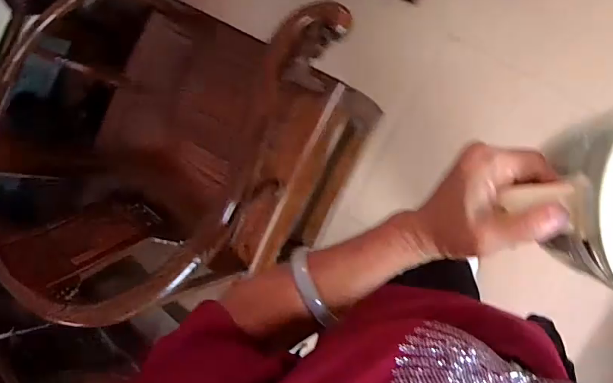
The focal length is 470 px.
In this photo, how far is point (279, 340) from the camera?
1.101ft

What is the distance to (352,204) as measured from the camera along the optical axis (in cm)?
130.5

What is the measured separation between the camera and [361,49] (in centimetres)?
131.0

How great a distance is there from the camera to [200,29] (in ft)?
3.713

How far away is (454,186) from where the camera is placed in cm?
29.3

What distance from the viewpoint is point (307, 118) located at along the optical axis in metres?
0.940

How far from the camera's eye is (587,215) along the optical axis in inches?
9.95

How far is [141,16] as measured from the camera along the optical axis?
3.838ft
